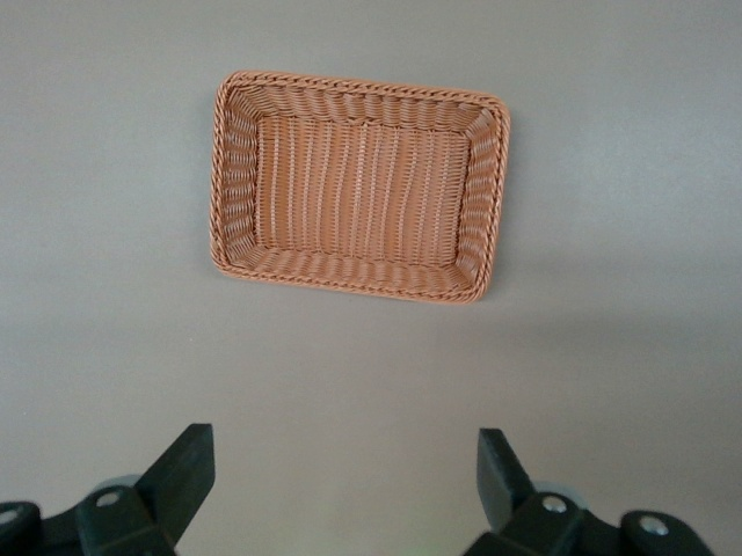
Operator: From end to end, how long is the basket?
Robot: 345 millimetres
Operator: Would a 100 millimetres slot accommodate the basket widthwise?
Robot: no
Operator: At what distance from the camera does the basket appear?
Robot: 585 millimetres
